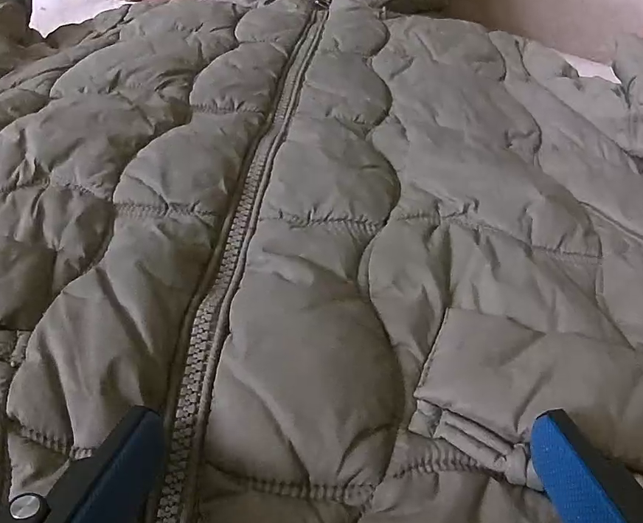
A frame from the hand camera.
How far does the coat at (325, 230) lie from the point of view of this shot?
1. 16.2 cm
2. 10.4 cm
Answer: 1.
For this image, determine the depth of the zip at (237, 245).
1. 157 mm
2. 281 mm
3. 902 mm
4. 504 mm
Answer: 1.
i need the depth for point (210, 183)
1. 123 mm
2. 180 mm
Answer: 2.
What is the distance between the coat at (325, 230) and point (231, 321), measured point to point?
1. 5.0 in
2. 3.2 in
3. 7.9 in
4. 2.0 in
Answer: 4.
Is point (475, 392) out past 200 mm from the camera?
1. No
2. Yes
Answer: 1.
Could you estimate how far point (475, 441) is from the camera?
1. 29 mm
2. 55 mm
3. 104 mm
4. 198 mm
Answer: 3.
